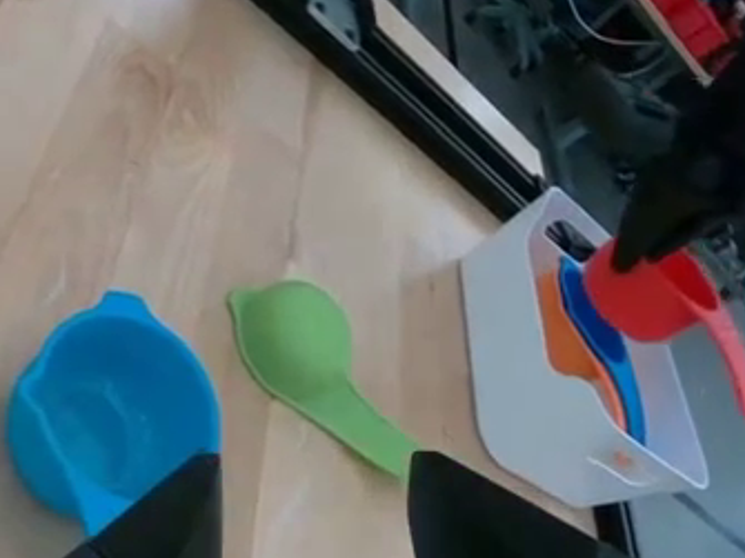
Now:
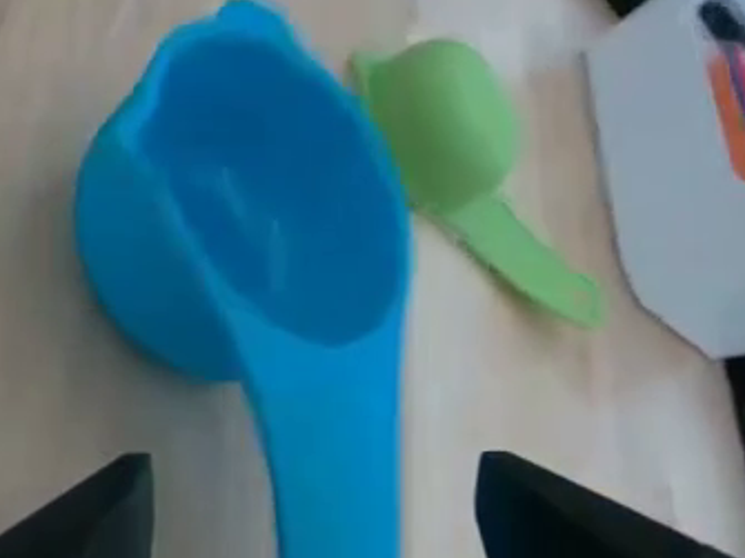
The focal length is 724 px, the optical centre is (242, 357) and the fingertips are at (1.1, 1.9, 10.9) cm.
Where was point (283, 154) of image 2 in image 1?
[149, 379]
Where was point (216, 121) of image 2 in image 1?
[103, 360]
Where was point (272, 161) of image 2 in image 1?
[143, 382]
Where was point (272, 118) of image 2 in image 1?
[139, 358]
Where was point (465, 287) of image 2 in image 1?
[321, 455]
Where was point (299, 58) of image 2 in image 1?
[155, 324]
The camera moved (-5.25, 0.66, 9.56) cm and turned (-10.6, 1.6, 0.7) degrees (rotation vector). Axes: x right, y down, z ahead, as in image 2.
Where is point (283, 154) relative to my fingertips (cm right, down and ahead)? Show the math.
Match in image 1: (149, 379)
Lens distortion: small
With the camera's turn undone = (149, 379) rotated by (10.6, -1.6, -0.7) degrees = (127, 245)
Shift in x = 127 - 283 = -156 px
Pixels from centre = 127 - 242 = -115 px
Depth = (focal length × move right - pixels from centre × move ahead) / shift = (724 × (-5.25) - (-115) × 9.56) / (-156) = (-3801 - (-1099.4)) / (-156) = -2701.6 / (-156) = 17.3 cm
Right of the camera = (x - centre x) × depth / focal length = (283 - 242) × 17.3 / 724 = 1.0 cm
Down from the camera = (y - centre y) × depth / focal length = (154 - 357) × 17.3 / 724 = -4.9 cm
From the fingertips = (right, down, depth) - fingertips = (1.0, -4.9, 17.3) - (1.1, 1.9, 10.9) = (-0.1, -6.8, 6.4) cm
Would the fingertips close on that exact spot? no
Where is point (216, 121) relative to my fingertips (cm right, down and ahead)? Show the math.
Match in image 1: (103, 360)
Lens distortion: small
With the camera's turn undone = (103, 360) rotated by (10.6, -1.6, -0.7) degrees = (79, 226)
Shift in x = 79 - 216 = -137 px
Pixels from centre = 79 - 242 = -163 px
Depth = (focal length × move right - pixels from centre × move ahead) / shift = (724 × (-5.25) - (-163) × 9.56) / (-137) = (-3801 - (-1558.28)) / (-137) = -2242.72 / (-137) = 16.4 cm
Right of the camera = (x - centre x) × depth / focal length = (216 - 242) × 16.4 / 724 = -0.6 cm
Down from the camera = (y - centre y) × depth / focal length = (121 - 357) × 16.4 / 724 = -5.3 cm
From the fingertips = (right, down, depth) - fingertips = (-0.6, -5.3, 16.4) - (1.1, 1.9, 10.9) = (-1.7, -7.2, 5.5) cm
Would the fingertips close on that exact spot? no
